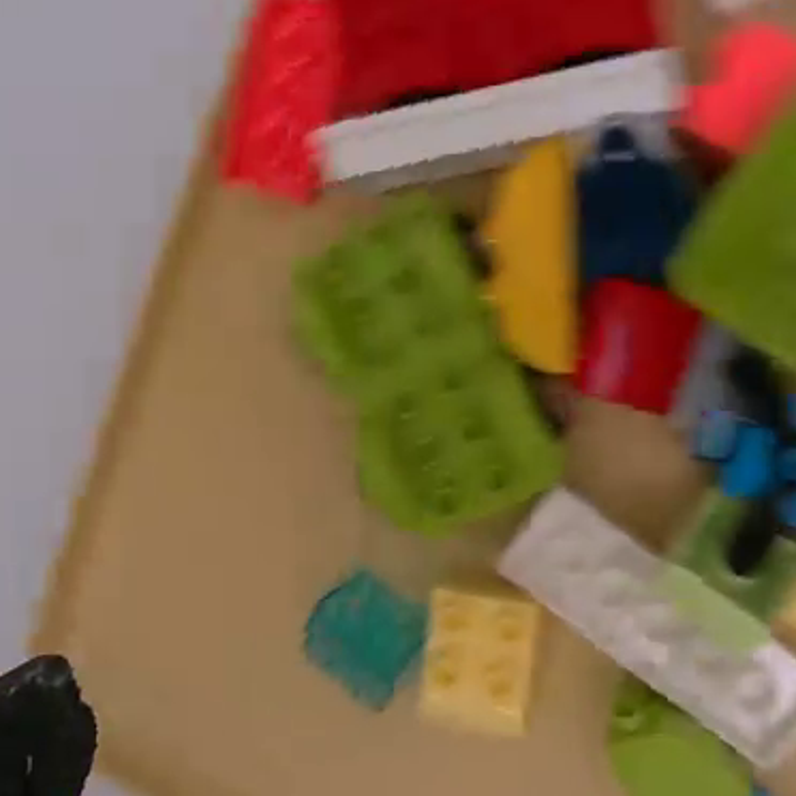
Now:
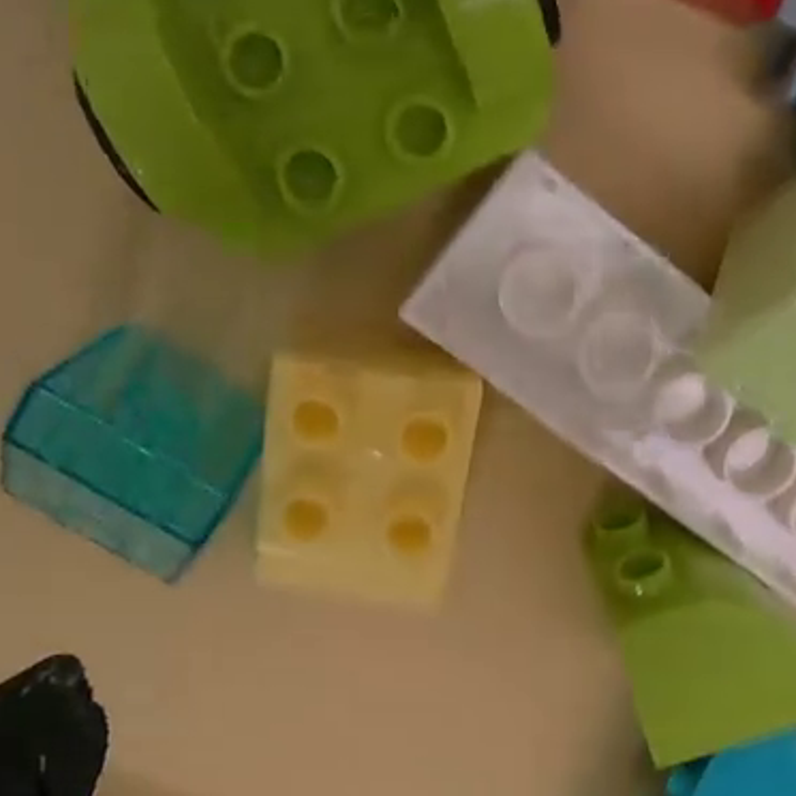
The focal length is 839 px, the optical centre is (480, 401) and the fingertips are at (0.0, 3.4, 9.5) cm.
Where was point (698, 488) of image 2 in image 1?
[674, 674]
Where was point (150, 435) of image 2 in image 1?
[374, 627]
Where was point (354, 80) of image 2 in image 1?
[466, 459]
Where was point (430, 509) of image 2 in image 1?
[511, 673]
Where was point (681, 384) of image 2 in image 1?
[652, 609]
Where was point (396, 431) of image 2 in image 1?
[494, 629]
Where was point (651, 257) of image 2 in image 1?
[625, 539]
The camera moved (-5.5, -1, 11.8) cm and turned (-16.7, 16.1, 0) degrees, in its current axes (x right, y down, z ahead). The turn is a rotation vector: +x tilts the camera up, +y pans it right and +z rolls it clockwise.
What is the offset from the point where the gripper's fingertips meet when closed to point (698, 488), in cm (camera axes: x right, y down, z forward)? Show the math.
In image 1: (674, 674)
Lens distortion: small
Without the rotation = (674, 674) rotated by (16.7, -16.1, 0) degrees = (430, 416)
Disparity in x = 430 - 698 = -268 px
Pixels from centre = 430 - 480 = -50 px
Depth = (focal length · move right - pixels from centre · move ahead) / disparity = (839 · (-5.5) - (-50) · 11.8) / (-268) = (-4614.5 - (-590)) / (-268) = -4024.5 / (-268) = 15.0 cm
Right of the camera = (x - centre x) · depth / focal length = (698 - 480) · 15.0 / 839 = 3.9 cm
Down from the camera = (y - centre y) · depth / focal length = (488 - 401) · 15.0 / 839 = 1.6 cm
Offset = (right, down, depth) - fingertips = (3.9, 1.6, 15.0) - (0.0, 3.4, 9.5) = (3.9, -1.8, 5.5) cm
Between the fingers? no
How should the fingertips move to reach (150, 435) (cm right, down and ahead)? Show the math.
In image 1: (374, 627)
Lens distortion: too large to triangulate
Depth ≈ 13.7 cm
Right of the camera = (x - centre x) · depth / focal length = (150 - 480) · 13.7 / 839 = -5.4 cm
Down from the camera = (y - centre y) · depth / focal length = (435 - 401) · 13.7 / 839 = 0.6 cm
Offset = (right, down, depth) - fingertips = (-5.4, 0.6, 13.7) - (0.0, 3.4, 9.5) = (-5.4, -2.8, 4.2) cm
Between the fingers? no
